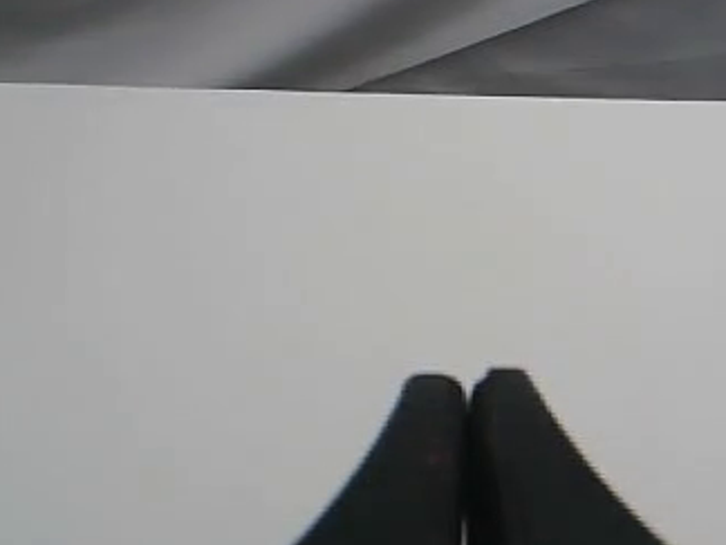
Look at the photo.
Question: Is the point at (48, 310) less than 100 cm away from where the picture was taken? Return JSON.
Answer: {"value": true}

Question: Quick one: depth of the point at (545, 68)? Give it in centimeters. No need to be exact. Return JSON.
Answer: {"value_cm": 119}

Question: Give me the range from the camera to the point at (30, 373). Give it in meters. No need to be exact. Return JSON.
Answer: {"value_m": 0.49}

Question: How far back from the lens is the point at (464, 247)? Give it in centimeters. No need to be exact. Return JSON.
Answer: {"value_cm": 54}

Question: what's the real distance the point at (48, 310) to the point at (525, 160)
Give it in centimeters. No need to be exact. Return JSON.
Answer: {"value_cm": 27}

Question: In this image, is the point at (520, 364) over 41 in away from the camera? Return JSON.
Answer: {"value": false}

